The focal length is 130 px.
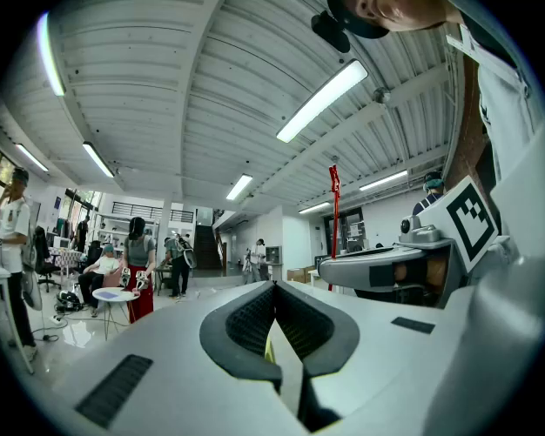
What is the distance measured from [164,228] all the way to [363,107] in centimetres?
539.7

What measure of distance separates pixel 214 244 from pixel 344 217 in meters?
7.09

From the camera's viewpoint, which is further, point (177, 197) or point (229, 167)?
point (177, 197)

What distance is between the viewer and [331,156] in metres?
2.49

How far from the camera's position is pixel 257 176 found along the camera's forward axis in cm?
320.9

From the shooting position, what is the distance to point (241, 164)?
2.73 m

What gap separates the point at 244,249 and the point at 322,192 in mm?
4500

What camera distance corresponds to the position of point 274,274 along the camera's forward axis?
171.71 inches

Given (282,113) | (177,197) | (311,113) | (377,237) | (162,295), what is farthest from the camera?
(377,237)

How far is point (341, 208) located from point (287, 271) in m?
3.45

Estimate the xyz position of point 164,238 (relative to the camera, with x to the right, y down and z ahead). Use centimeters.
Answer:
(-327.9, 63.5, 332.3)

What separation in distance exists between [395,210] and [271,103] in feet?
17.49

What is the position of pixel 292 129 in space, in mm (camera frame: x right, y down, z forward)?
(242, -1108, 1451)

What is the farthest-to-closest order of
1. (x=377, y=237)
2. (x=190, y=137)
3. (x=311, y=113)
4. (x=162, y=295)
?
(x=377, y=237) → (x=162, y=295) → (x=190, y=137) → (x=311, y=113)

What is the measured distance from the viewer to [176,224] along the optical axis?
25.094 feet

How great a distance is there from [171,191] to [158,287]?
9.478 ft

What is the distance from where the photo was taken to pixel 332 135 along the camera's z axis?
1.84m

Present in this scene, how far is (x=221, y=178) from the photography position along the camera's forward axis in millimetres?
3231

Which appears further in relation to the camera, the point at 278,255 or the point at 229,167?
the point at 278,255

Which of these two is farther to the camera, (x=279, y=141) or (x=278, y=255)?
(x=278, y=255)

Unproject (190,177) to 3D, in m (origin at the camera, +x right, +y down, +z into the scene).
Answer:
(-1.902, -0.947, 2.698)

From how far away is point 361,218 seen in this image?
16.102 ft

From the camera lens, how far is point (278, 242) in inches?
188.92
